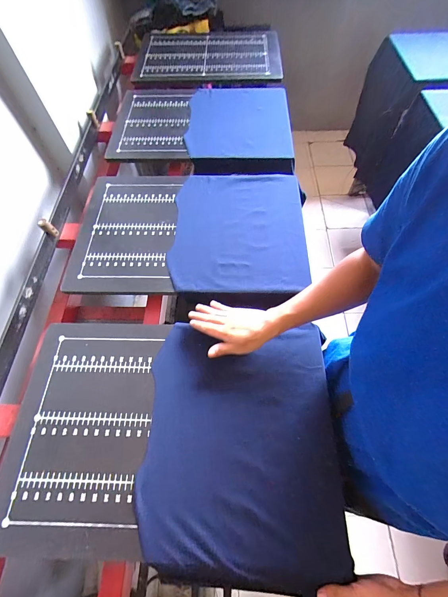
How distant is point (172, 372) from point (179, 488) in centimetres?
19.6

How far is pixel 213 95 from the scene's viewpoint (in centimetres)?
105.7

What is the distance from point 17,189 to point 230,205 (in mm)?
718

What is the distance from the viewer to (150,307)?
762mm

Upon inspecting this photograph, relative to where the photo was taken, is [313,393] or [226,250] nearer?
[313,393]

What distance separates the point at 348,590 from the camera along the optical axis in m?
0.43

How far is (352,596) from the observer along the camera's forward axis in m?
0.42

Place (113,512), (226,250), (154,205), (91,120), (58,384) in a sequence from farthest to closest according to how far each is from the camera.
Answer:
(91,120), (154,205), (226,250), (58,384), (113,512)

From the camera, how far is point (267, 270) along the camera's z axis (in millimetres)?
678

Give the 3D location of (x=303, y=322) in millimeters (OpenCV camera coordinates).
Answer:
(151, 45, 525)

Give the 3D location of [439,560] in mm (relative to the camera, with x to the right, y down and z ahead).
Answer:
(436, 531, 562)

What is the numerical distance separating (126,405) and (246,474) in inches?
10.15

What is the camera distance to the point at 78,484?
485 millimetres

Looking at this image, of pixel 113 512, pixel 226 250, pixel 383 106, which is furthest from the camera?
pixel 383 106

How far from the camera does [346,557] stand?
458 millimetres

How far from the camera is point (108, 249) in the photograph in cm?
72.1

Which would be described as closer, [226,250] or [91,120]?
[226,250]

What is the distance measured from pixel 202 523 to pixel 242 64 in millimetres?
1562

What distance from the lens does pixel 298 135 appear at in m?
2.28

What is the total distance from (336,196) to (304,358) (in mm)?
1982

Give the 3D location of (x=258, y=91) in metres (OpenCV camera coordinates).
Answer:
(0.140, -0.833, 1.117)

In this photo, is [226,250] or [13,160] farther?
[13,160]

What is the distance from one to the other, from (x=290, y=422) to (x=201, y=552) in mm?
245
